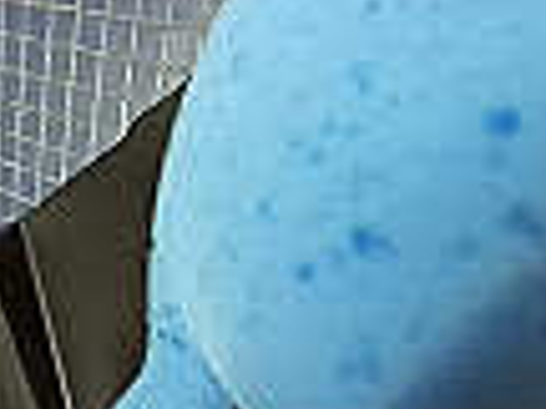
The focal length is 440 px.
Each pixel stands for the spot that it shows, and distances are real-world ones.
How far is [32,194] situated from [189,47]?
37.5 centimetres

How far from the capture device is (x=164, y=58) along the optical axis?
22.63 inches

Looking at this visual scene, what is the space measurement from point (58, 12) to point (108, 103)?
6.35 inches

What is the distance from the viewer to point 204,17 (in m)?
0.545

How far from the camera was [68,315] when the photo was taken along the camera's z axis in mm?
376

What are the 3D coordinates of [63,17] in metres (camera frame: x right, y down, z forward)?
(-0.309, -0.277, 0.621)

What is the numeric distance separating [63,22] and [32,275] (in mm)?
411

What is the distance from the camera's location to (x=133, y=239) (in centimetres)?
33.5

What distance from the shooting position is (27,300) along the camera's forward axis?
15.47 inches

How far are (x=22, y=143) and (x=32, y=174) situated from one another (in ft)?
0.174

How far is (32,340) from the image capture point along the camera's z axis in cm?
38.2

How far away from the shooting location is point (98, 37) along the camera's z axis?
1.987ft

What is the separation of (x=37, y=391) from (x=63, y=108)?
438 millimetres

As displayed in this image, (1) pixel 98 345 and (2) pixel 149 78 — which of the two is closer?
(1) pixel 98 345

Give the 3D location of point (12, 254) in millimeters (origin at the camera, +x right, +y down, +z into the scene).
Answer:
(-254, 49, 397)

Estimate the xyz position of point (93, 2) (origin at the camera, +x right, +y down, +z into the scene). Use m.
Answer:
(-0.252, -0.286, 0.600)

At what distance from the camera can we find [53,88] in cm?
64.6

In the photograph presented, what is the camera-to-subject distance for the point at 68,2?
2.013ft

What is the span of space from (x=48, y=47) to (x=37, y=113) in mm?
103
